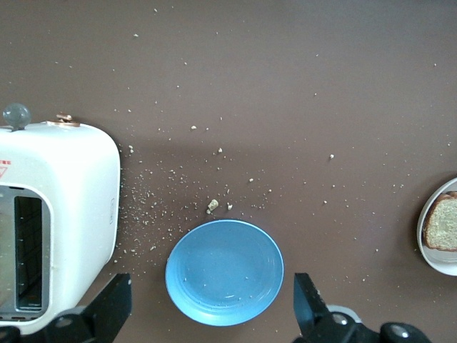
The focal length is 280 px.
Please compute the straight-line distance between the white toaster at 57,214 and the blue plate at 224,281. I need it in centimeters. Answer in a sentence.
The estimated distance from the blue plate at 224,281 to the white toaster at 57,214 is 30 cm.
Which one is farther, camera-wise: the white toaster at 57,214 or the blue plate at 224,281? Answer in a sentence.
Between the white toaster at 57,214 and the blue plate at 224,281, the object deeper in the scene is the blue plate.
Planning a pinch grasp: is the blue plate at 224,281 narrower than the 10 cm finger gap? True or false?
False
